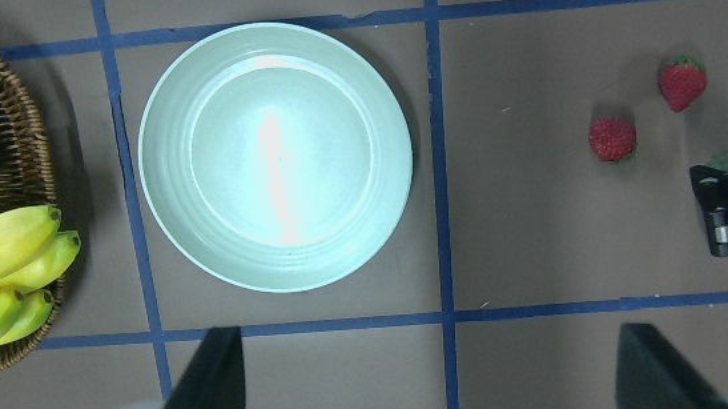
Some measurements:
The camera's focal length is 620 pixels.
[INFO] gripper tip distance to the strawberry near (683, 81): 34.8cm
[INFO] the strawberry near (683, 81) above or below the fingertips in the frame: Above
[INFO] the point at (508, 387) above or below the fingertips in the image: Below
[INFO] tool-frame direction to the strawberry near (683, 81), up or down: Up
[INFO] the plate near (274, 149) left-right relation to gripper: Left
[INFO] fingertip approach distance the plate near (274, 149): 30.8cm
